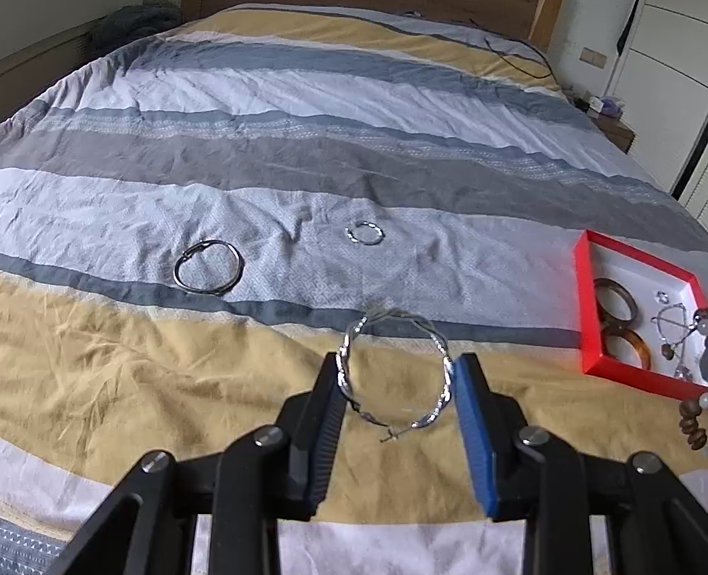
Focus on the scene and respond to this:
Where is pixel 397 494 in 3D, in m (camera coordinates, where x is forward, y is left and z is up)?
(0.235, -0.026, -0.142)

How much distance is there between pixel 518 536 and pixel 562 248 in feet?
1.218

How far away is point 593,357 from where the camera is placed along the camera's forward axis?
314 millimetres

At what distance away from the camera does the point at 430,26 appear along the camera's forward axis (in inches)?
51.07

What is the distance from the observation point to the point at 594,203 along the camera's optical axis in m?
0.554

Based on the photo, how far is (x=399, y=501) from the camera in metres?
0.232

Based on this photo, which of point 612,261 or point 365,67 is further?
point 365,67

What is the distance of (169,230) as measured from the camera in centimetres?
39.4

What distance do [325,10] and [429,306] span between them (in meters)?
1.420

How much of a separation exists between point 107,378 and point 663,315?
2.029 feet

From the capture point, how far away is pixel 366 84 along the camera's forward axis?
0.846 metres

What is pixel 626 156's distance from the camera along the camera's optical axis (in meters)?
0.842

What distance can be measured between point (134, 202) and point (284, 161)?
0.218m

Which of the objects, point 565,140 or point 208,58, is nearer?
point 565,140

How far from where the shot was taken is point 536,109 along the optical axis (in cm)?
100.9

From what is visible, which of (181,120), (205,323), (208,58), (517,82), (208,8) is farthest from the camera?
(208,8)

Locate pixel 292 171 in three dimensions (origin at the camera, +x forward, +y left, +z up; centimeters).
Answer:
(50.1, 8.5, 15.4)

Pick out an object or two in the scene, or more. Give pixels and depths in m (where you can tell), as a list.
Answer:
- twisted silver bangle (396, 336)
- small twisted silver ring (365, 234)
- striped bed cover (345, 141): 0.584 m
- plain silver bangle (208, 267)
